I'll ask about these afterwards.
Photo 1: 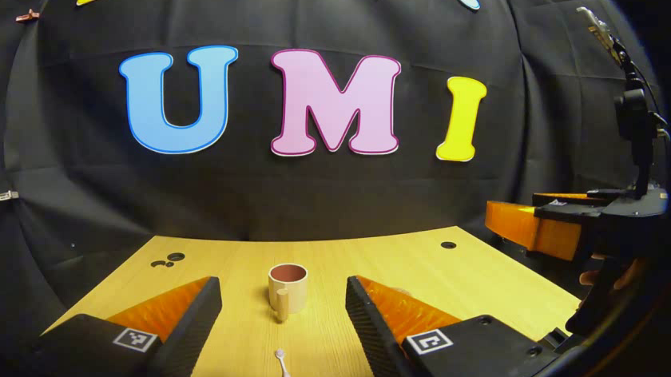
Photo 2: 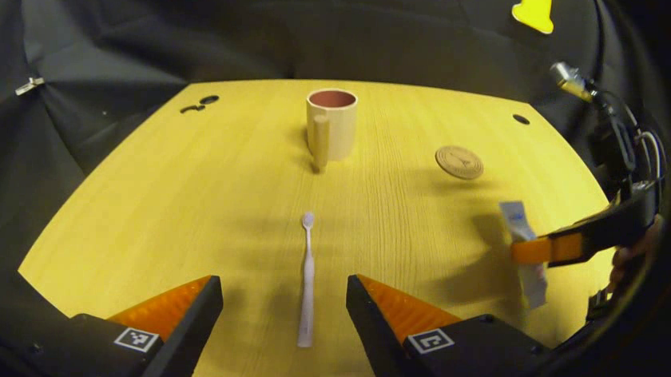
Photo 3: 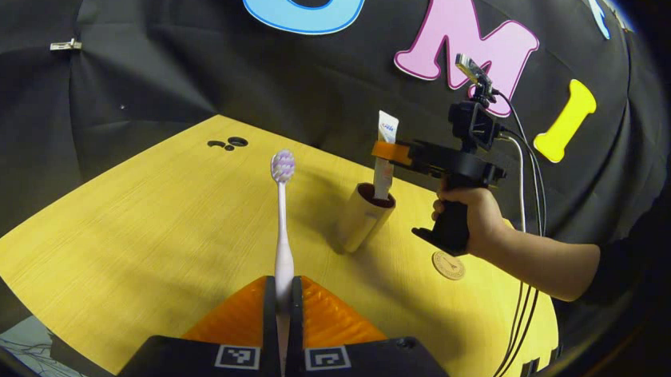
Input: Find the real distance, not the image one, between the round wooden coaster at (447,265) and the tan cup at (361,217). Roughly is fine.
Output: 25cm
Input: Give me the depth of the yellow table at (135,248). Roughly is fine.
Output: 24cm
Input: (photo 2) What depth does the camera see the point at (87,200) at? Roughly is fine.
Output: 27cm
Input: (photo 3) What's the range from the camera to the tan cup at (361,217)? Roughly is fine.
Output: 37cm
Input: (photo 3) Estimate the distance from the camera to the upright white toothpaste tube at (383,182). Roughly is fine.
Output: 38cm
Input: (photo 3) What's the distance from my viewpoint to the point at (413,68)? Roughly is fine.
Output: 52cm
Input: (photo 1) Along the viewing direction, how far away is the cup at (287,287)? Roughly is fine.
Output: 41cm
